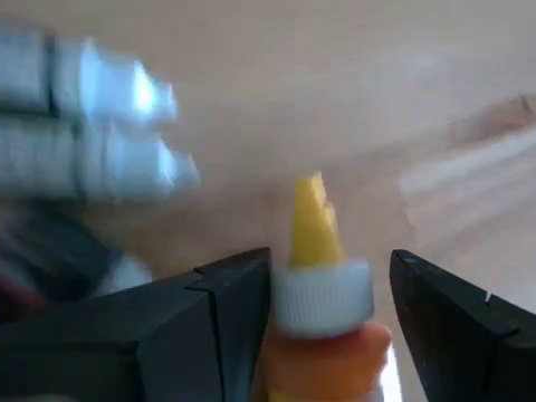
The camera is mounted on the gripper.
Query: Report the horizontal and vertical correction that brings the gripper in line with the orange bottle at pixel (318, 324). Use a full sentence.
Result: You point straight at the orange bottle at pixel (318, 324) after moving 0.6 centimeters left and 0.4 centimeters down.
